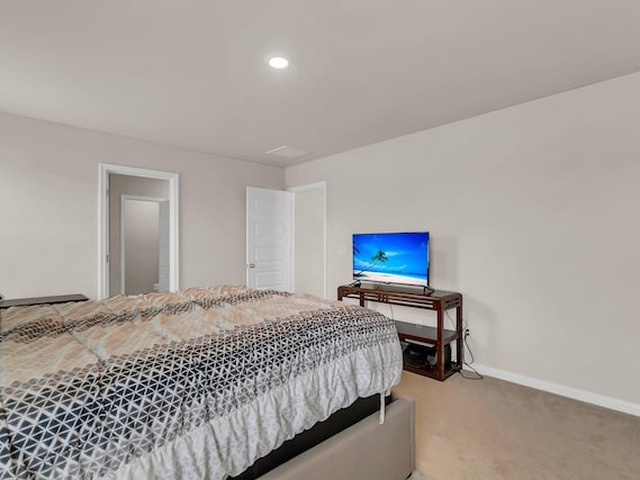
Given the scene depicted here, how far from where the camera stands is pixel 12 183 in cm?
311

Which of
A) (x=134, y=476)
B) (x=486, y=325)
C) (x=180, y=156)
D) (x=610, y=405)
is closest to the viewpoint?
(x=134, y=476)

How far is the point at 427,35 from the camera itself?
2.06 meters

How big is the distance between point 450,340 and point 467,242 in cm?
102

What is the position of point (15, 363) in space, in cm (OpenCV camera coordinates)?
(-102, 41, 104)

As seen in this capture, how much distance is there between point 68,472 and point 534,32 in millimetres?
2986

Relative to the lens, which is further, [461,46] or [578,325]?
[578,325]

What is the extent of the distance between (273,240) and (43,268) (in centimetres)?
297

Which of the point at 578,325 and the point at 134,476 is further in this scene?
the point at 578,325

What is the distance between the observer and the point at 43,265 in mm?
3261

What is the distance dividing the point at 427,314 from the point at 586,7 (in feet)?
9.36

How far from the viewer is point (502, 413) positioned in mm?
2579

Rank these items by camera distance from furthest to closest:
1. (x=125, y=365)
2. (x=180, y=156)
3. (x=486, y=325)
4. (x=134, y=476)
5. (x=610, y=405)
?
(x=180, y=156)
(x=486, y=325)
(x=610, y=405)
(x=125, y=365)
(x=134, y=476)

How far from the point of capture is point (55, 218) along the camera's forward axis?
334 cm

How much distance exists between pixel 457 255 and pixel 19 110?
4.63 meters

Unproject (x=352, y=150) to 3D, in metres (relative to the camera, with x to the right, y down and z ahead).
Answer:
(0.44, -1.25, 4.56)

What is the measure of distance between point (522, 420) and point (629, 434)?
631 millimetres

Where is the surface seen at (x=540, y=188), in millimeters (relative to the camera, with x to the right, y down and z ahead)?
(1976, -466, 3037)

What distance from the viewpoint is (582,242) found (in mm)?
2842

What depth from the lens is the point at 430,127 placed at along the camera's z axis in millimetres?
3720

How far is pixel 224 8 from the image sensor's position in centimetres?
178

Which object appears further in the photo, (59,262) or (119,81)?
(59,262)

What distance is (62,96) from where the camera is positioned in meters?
2.74
